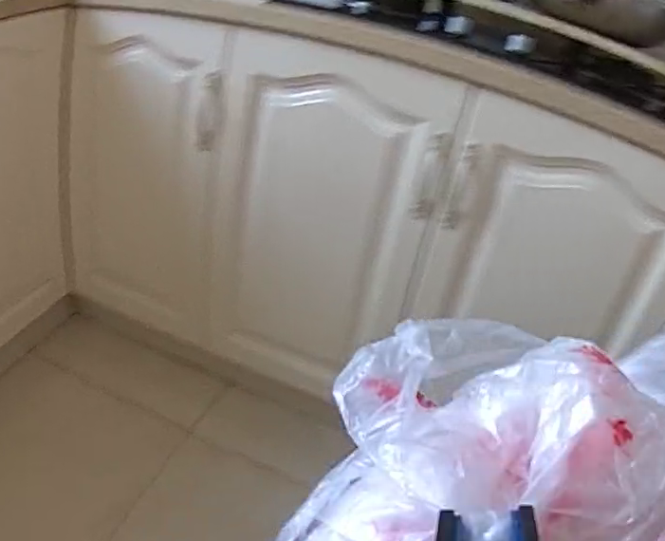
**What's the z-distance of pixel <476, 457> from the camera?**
12.0 centimetres

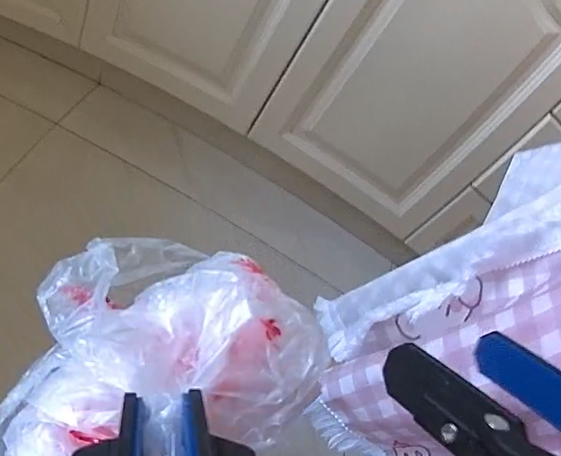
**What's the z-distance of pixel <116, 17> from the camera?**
83.1 centimetres

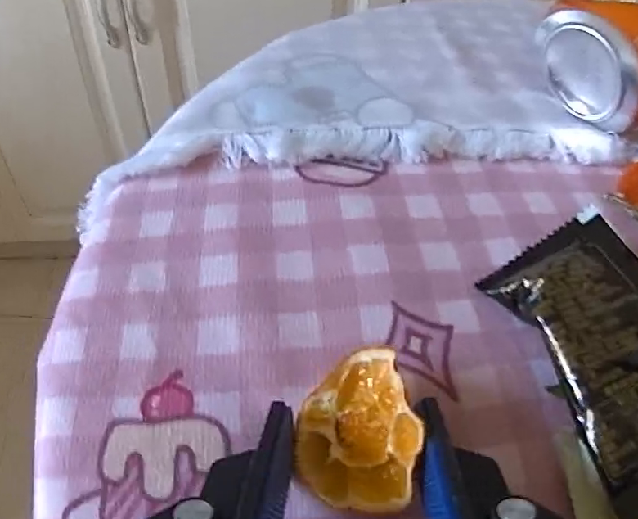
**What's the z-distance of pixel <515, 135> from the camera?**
20.7 centimetres

